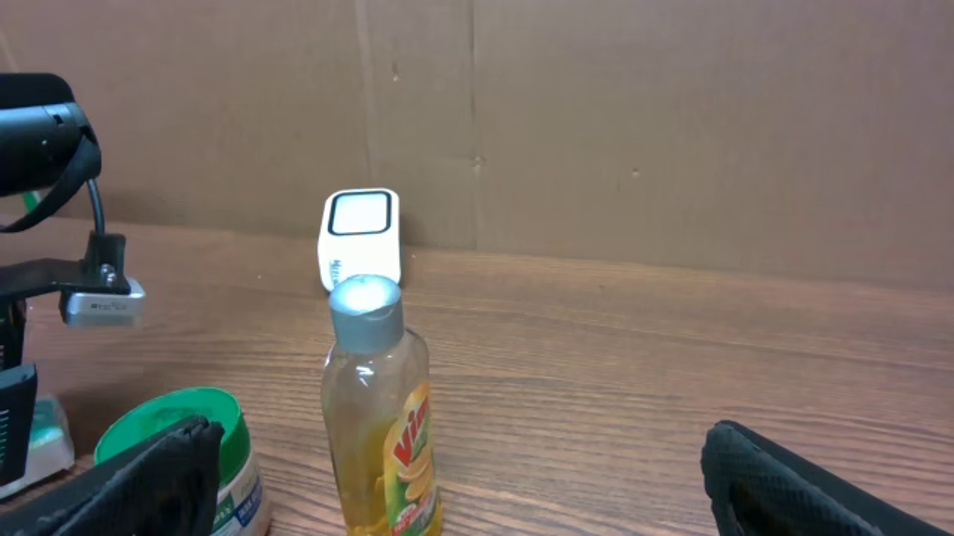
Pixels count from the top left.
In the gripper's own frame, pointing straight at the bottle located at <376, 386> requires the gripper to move down.
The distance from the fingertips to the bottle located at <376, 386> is 12.5 cm.
